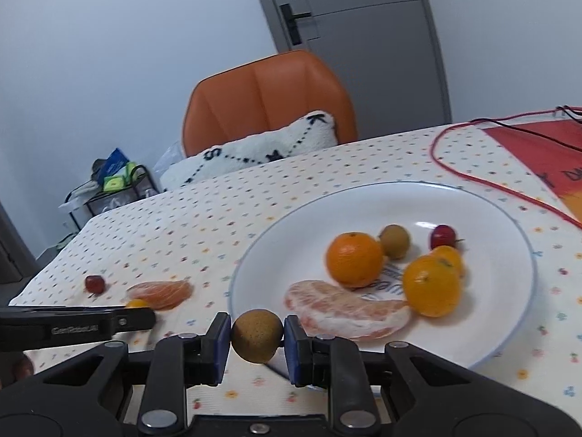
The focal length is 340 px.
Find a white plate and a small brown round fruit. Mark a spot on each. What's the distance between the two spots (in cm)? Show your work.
White plate: at (289, 253), depth ~ 28.1 cm
Small brown round fruit: at (256, 335), depth ~ 12.4 cm
Gap in the image plane ~ 3.6 cm
Depth gap = 28.1 - 12.4 = 15.7 cm
Total distance = sqrt(gap in the image plane**2 + depth gap**2) = sqrt(3.6**2 + 15.7**2) = 16.1 cm
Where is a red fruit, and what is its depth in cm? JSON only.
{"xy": [95, 284], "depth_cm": 36.4}
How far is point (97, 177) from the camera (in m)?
2.019
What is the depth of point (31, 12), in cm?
151.0
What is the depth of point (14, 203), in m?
2.368
